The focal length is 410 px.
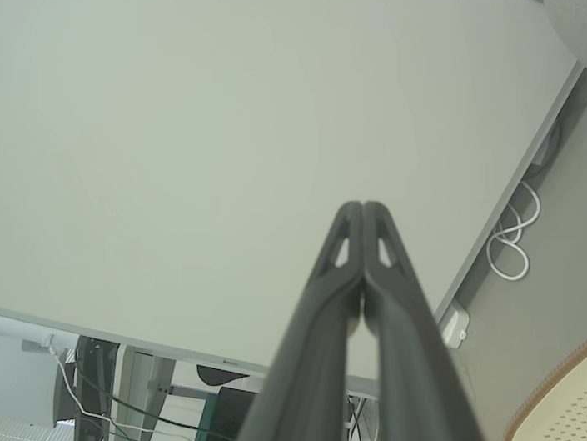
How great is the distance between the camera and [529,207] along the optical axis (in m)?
0.79

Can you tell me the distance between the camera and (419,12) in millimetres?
619

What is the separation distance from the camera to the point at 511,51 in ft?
2.08

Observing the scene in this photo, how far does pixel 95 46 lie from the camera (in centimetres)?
69.2

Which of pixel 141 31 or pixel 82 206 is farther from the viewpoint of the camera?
pixel 82 206

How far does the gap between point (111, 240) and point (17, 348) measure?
450 millimetres

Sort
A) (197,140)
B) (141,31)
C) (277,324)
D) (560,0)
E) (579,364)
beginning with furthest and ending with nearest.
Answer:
(277,324), (197,140), (141,31), (579,364), (560,0)

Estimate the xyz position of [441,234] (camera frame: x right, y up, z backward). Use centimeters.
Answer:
(31.0, -3.1, -83.0)

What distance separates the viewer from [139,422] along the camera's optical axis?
1207 mm

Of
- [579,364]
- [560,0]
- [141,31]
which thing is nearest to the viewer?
[560,0]

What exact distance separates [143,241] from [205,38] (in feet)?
1.39

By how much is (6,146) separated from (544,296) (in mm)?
1008

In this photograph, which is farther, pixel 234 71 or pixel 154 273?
pixel 154 273

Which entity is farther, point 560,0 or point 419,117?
point 419,117

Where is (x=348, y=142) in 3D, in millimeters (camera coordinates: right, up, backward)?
(100, 145, -743)

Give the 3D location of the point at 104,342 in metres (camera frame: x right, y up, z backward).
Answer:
(-0.450, -0.291, -1.087)

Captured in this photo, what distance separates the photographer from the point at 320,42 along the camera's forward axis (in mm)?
659

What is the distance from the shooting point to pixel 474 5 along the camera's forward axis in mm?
605

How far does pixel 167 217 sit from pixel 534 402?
2.290ft

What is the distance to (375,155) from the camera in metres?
0.75

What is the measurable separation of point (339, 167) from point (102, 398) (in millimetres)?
888

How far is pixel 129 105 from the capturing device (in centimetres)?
74.0

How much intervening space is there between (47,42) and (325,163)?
489 mm
